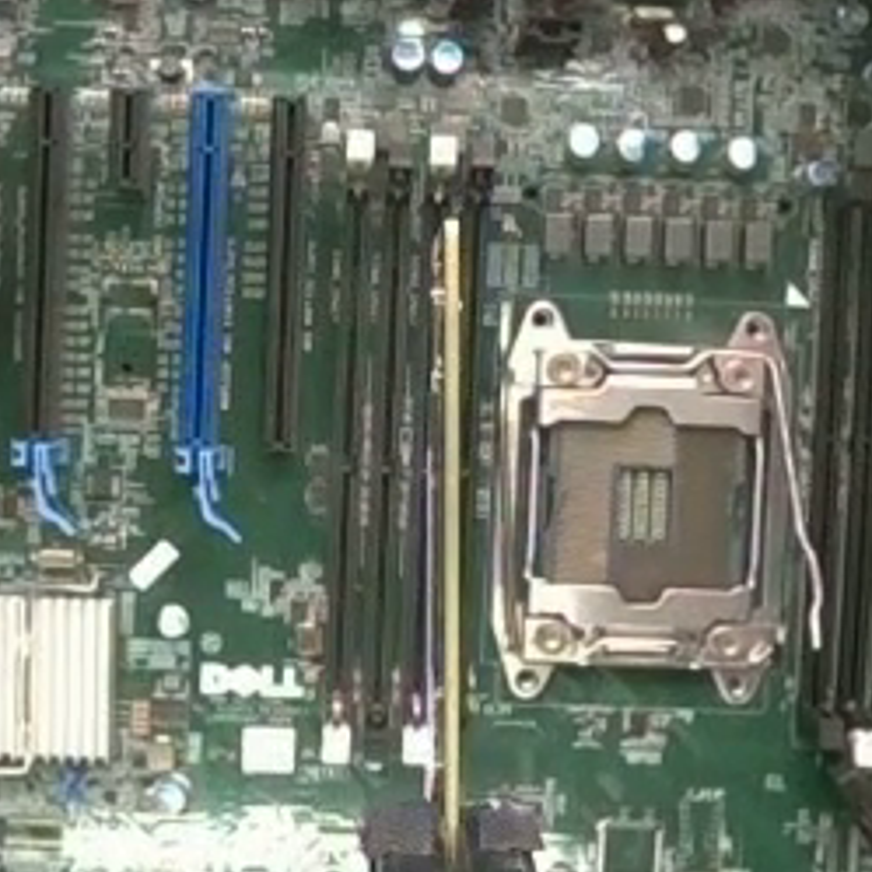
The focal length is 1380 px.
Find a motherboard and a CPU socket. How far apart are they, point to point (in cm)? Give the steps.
Motherboard: at (488, 365), depth ≈ 35.9 cm
CPU socket: at (642, 548), depth ≈ 35.9 cm
Gap in the image plane ≈ 6.2 cm
Depth gap = 35.9 - 35.9 = 0.0 cm
Straight-line distance = √(gap in the image plane² + depth gap²) = √(6.2² + 0.0²) = 6.2 cm
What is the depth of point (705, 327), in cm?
36.0
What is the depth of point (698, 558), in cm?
36.0
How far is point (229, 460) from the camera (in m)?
0.357
